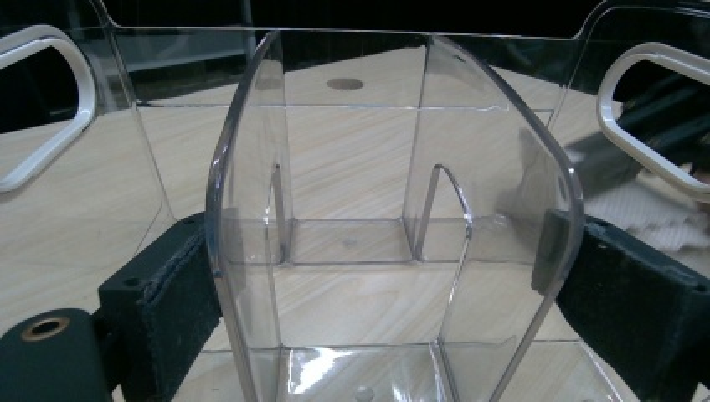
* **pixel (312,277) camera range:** 21.3cm
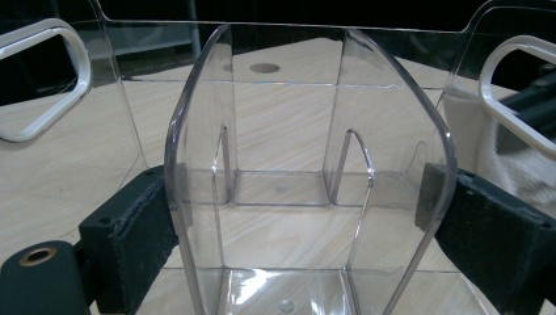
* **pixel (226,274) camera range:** 17.2cm
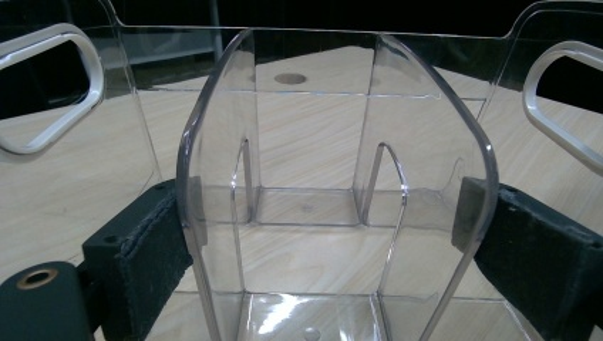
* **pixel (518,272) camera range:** 7.3cm
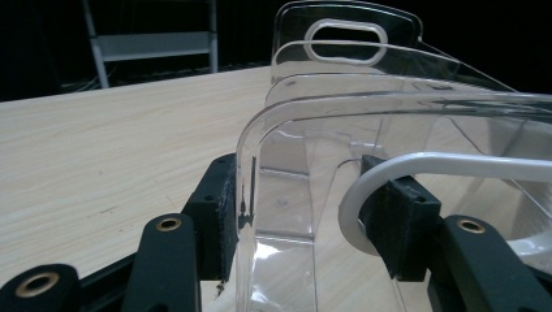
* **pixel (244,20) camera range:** 218.3cm
